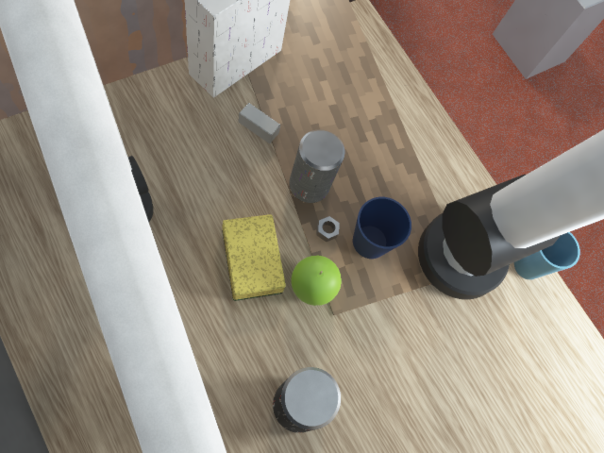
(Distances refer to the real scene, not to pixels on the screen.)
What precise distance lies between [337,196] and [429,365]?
29.8 centimetres

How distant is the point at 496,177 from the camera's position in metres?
1.981

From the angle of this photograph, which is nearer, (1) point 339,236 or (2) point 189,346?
(2) point 189,346

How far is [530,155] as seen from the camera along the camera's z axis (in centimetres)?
203.8

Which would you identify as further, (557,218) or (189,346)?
(557,218)

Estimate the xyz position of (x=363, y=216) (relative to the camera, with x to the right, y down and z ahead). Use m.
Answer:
(0.094, -0.015, 0.869)

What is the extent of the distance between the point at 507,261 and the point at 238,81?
53.1 centimetres

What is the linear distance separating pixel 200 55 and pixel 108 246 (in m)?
0.646

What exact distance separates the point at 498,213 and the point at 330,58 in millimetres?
463

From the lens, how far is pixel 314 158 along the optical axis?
805 millimetres

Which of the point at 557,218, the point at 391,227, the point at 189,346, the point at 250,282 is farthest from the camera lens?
the point at 391,227

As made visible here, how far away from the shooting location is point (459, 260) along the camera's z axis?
0.805 metres

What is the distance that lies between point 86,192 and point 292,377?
462 millimetres

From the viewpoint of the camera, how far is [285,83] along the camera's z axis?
0.989m

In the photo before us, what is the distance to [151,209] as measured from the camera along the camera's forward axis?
84.8cm

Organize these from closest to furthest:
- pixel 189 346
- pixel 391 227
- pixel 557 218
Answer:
pixel 189 346
pixel 557 218
pixel 391 227

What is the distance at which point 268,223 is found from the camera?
2.805 feet

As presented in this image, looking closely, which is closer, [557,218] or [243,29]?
[557,218]

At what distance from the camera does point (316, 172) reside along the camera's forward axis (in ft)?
2.660

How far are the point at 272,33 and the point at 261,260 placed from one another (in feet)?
1.241

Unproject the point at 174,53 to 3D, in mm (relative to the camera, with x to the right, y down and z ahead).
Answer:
(-301, -409, 1374)

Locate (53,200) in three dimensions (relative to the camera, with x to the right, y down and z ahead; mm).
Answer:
(-362, -38, 857)

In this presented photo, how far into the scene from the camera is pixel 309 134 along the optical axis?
0.817m
